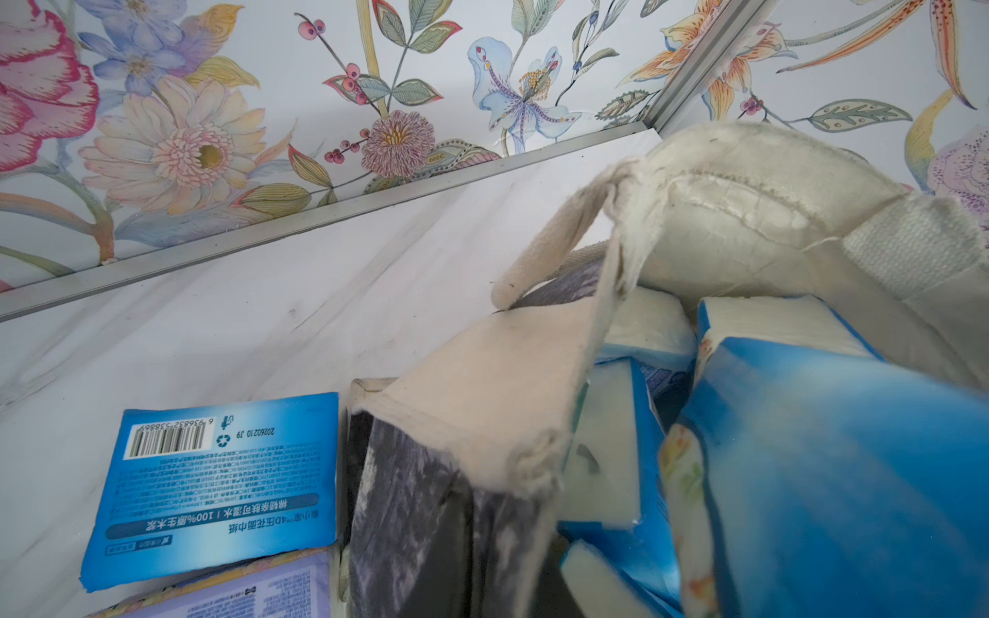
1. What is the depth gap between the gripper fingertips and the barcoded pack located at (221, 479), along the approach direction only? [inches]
Along where the gripper points, the separation between its tips and the barcoded pack located at (221, 479) is 3in.
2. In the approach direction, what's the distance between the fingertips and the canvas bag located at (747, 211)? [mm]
Measured along the approach axis, the fingertips are short of the canvas bag located at (747, 211) by 109mm.
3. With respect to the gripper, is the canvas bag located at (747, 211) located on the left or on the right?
To center on the canvas bag located at (747, 211), the arm must translate right.
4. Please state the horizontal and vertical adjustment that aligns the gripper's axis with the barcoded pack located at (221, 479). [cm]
The alignment correction needed for the barcoded pack located at (221, 479) in the tool frame is 17cm to the left and 11cm down.
